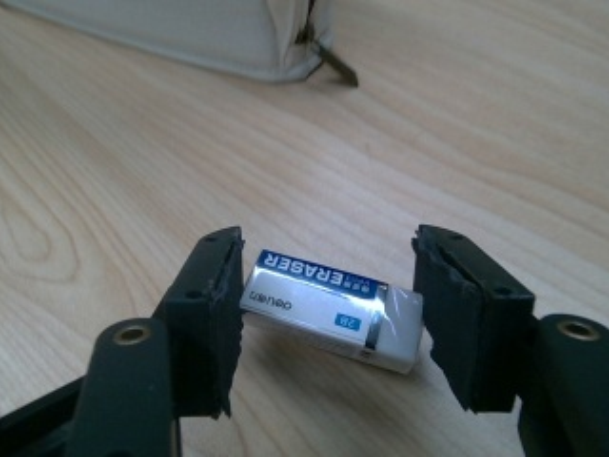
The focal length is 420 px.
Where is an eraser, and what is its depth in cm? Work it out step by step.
Position in the image: (332, 307)
Edges: (245, 283), (420, 336)
Size in the image = sqrt((420 - 245)^2 + (336 - 283)^2) = 183 px
Physical size: about 3.7 cm
Depth = focal length * physical size / size in the image = 420 * 3.7 / 183 = 8.5 cm
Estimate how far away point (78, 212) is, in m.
0.142
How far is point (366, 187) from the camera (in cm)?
14.4
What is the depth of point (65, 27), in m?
0.206
